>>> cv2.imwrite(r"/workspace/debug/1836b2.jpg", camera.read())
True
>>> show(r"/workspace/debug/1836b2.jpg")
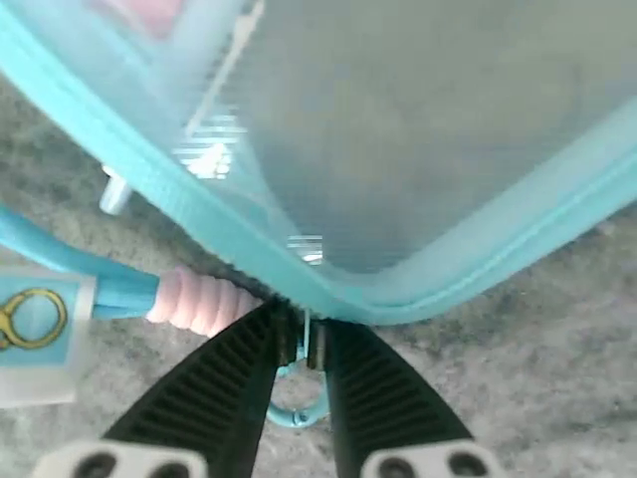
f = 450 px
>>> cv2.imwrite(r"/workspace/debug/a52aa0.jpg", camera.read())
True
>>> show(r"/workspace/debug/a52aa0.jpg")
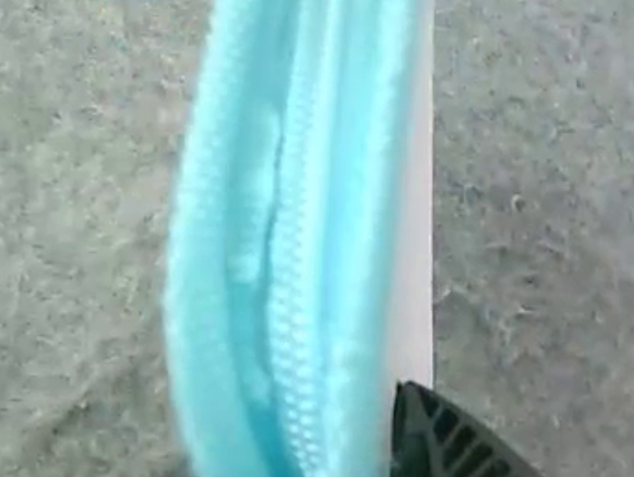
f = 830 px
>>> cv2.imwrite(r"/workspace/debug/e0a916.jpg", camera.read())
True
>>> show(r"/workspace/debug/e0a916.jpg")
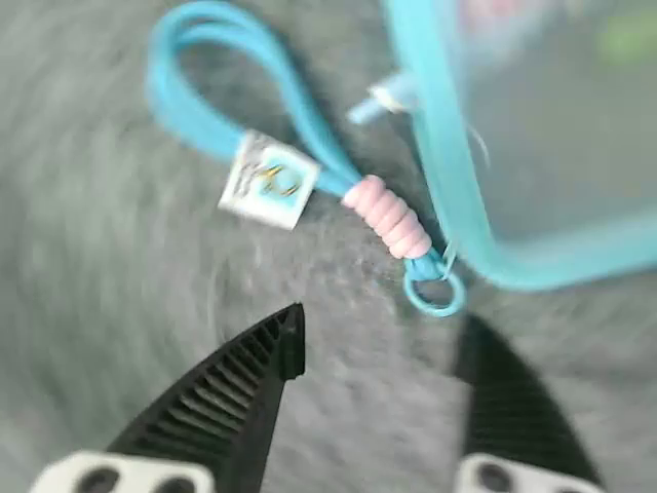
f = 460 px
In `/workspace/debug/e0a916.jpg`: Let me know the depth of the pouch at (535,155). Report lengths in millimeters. about 168mm
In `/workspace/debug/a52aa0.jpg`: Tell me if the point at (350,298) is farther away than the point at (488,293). nope
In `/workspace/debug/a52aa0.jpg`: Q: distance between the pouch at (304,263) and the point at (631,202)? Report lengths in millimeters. about 253mm
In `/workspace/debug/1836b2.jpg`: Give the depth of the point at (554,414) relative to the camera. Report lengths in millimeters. about 117mm
